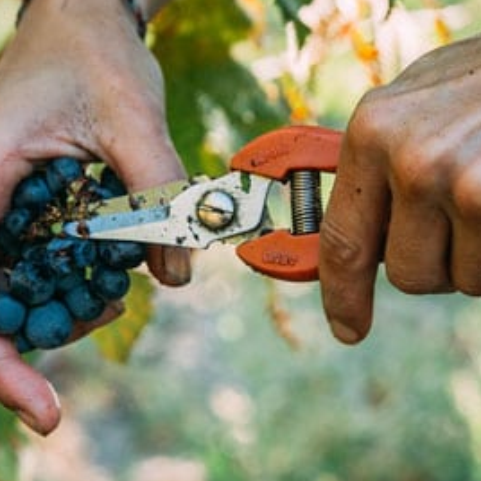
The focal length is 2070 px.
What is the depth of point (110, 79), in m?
0.904
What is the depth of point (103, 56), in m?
0.913
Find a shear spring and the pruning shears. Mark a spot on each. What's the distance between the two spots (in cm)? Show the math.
Shear spring: at (306, 201), depth ≈ 86.1 cm
Pruning shears: at (236, 205), depth ≈ 87.0 cm
Gap in the image plane ≈ 2.9 cm
Depth gap = 87.0 - 86.1 = 0.9 cm
Straight-line distance = sqrt(gap in the image plane^2 + depth gap^2) = sqrt(2.9^2 + 0.9^2) = 3.0 cm
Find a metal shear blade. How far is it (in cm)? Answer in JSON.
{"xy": [182, 212], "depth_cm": 86.7}
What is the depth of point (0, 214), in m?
0.906
